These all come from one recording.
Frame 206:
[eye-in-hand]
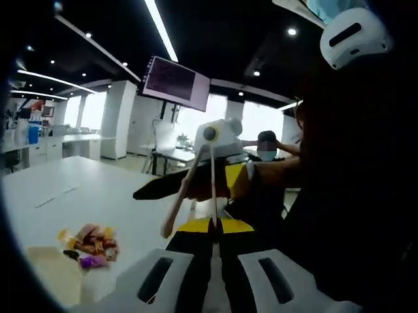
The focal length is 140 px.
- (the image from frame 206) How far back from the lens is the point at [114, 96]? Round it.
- 11 ft
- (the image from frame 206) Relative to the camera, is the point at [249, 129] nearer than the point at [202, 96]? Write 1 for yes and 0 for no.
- 0
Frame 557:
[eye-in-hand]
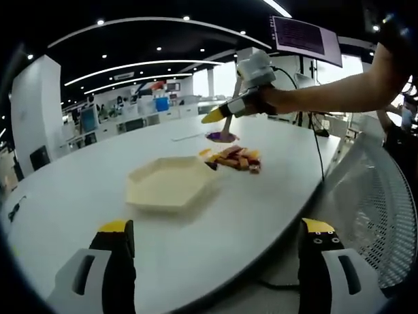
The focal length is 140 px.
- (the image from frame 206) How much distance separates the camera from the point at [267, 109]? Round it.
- 16 ft
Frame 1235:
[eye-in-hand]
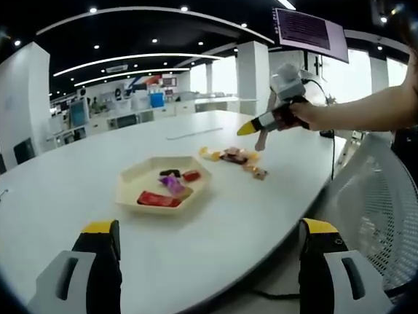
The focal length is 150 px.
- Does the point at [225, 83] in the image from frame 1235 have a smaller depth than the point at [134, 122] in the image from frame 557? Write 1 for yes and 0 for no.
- 0
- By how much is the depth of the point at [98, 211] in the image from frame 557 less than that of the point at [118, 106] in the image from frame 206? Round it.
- 10 ft
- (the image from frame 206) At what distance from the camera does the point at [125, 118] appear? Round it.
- 12 ft
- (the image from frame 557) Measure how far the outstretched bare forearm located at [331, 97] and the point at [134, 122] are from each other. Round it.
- 11 ft
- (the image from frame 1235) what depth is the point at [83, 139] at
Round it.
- 3 ft
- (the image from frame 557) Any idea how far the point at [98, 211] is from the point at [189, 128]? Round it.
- 2 ft
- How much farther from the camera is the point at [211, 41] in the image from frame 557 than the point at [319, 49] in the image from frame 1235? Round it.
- 9 ft
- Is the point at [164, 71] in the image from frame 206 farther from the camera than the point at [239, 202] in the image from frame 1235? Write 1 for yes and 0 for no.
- 1
